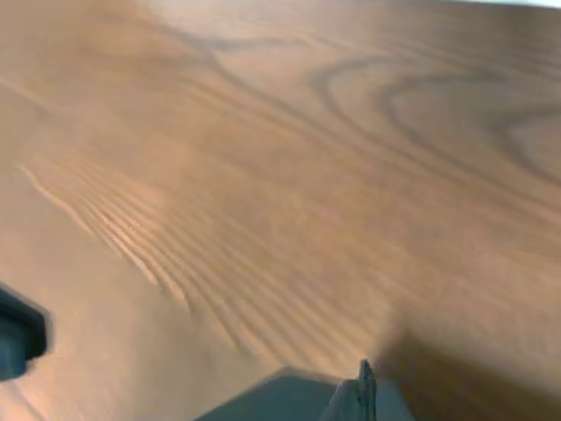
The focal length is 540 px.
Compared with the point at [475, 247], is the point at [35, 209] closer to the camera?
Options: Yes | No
No
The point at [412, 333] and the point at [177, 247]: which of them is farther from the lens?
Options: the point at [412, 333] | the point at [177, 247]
the point at [177, 247]
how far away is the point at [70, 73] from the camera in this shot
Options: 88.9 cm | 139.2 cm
88.9 cm
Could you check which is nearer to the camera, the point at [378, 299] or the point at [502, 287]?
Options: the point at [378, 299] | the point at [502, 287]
the point at [502, 287]
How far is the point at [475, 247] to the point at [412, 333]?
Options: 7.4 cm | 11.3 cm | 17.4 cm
7.4 cm
